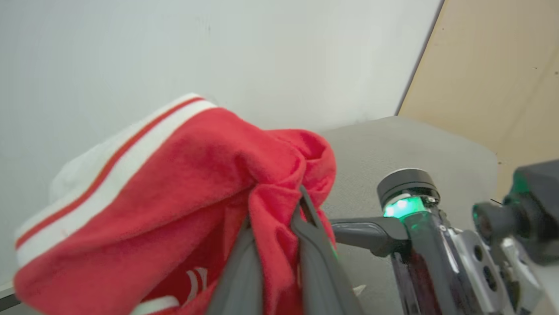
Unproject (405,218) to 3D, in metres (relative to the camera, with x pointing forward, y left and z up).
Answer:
(0.170, -0.089, -0.043)

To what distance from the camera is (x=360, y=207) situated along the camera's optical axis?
1.692ft

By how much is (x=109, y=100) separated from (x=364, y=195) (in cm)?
57.8

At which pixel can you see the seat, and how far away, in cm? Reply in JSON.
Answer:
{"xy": [404, 147], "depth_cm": 79.9}

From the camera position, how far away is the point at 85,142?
18.74 inches

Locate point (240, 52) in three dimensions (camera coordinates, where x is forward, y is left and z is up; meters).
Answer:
(0.654, 0.104, 0.279)

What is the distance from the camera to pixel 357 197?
0.539 metres

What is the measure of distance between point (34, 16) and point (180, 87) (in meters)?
0.269

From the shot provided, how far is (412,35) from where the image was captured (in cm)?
118.6

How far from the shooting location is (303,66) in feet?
2.796

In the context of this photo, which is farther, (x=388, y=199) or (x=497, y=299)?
(x=388, y=199)

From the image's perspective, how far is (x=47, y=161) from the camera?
0.441 m

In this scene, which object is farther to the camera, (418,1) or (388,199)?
(418,1)

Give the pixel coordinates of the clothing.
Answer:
(156,195)

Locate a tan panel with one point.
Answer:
(519,66)

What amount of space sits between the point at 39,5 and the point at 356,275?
681mm

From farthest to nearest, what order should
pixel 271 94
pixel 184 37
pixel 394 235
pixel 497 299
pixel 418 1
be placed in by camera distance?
pixel 418 1 > pixel 271 94 > pixel 184 37 > pixel 394 235 > pixel 497 299

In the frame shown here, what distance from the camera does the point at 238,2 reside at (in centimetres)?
59.5

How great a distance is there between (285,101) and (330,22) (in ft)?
1.014

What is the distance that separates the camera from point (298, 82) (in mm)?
869
